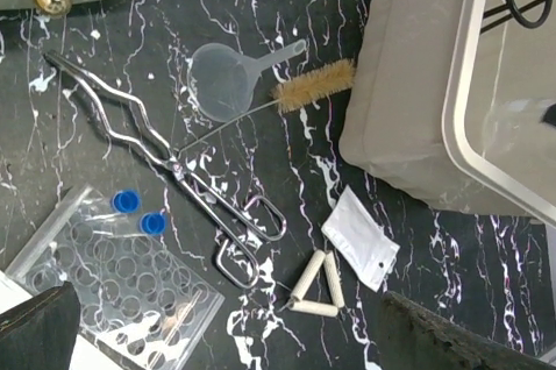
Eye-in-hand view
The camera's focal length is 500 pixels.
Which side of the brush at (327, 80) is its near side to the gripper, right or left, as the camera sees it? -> left
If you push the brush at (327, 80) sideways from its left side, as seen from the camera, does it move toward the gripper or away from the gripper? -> away from the gripper
